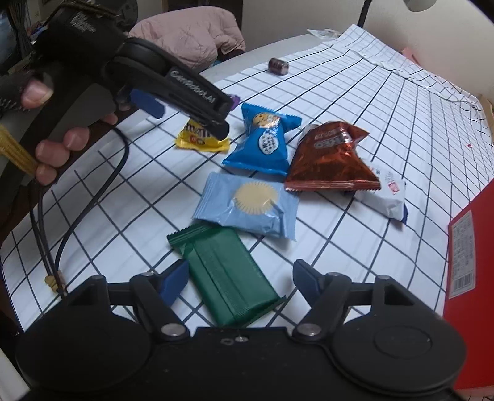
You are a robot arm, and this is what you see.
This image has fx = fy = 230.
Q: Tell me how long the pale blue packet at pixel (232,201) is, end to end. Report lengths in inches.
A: ~3.3 inches
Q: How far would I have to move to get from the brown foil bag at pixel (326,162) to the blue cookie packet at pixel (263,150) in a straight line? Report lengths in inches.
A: ~2.4 inches
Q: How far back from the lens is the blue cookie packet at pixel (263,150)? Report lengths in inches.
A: ~8.4 inches
